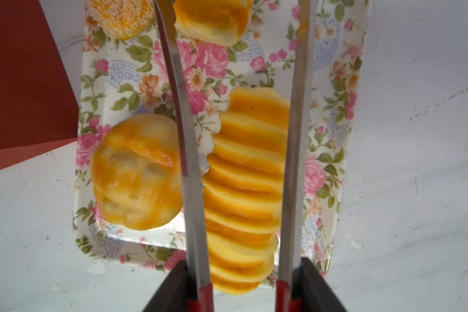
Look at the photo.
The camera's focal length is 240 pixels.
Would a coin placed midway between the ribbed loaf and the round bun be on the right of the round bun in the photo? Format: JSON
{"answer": "yes"}
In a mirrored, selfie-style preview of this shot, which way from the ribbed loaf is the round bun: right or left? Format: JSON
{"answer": "right"}
